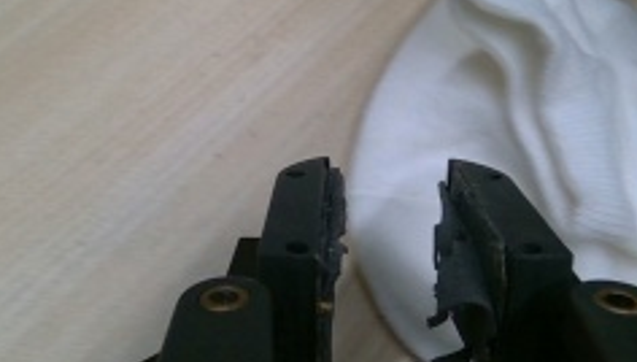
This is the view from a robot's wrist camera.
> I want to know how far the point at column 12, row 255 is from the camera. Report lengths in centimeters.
12.1 centimeters, roughly.
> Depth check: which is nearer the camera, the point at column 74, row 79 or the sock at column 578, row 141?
The sock at column 578, row 141 is closer to the camera.
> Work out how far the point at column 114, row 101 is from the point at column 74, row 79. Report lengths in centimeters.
It's about 1.2 centimeters.
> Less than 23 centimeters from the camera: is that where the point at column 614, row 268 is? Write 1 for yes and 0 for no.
1
